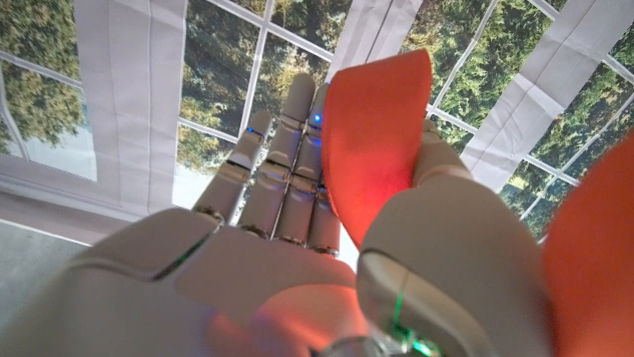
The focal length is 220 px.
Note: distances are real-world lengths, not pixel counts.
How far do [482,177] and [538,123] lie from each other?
143 mm

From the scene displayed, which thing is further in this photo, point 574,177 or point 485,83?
point 574,177

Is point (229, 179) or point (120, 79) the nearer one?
point (229, 179)

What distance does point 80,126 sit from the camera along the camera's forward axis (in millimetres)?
440

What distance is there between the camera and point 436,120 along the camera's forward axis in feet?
1.48

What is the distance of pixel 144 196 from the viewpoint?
0.52 metres

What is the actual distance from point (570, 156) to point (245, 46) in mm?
743

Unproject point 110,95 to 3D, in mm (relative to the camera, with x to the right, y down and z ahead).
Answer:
(-369, -136, 412)

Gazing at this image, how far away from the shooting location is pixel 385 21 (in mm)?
366

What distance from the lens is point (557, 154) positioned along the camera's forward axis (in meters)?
0.51

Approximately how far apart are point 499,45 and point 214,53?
494 mm

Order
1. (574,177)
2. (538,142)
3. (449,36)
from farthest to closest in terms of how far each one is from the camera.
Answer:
(574,177) → (538,142) → (449,36)

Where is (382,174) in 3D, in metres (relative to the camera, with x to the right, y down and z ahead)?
(0.029, -0.001, 0.099)

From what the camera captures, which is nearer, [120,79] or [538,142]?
[120,79]

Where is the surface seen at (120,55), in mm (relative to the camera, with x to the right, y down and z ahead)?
(-324, -187, 382)

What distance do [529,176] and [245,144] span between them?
2.258 ft

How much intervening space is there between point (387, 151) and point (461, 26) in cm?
41.4

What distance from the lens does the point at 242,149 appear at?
118 millimetres

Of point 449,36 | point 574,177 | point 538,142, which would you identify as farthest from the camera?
point 574,177

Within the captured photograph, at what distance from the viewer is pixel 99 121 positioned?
1.429 ft

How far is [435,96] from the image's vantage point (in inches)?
16.82

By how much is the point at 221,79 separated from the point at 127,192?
0.34 m

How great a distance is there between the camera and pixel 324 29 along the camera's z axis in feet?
1.21
